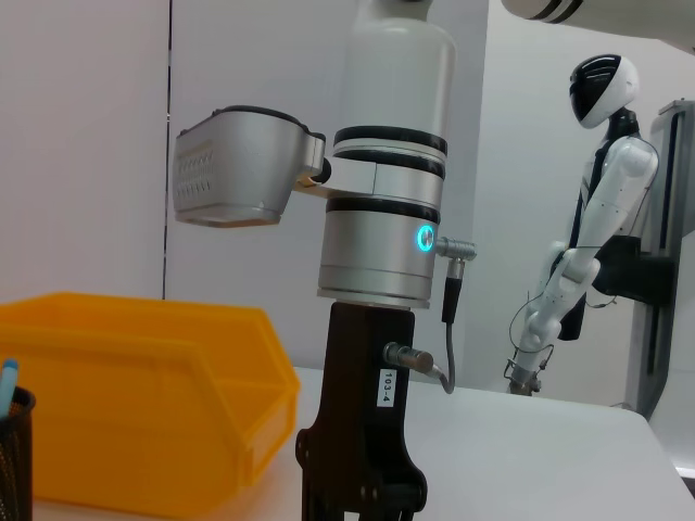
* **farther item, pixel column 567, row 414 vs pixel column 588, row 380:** pixel column 588, row 380
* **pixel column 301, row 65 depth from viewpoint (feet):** 3
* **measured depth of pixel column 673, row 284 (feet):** 6
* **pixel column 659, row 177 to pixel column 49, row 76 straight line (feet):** 6
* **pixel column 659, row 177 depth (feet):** 7
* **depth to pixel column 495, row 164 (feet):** 8
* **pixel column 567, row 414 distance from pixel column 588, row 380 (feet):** 6
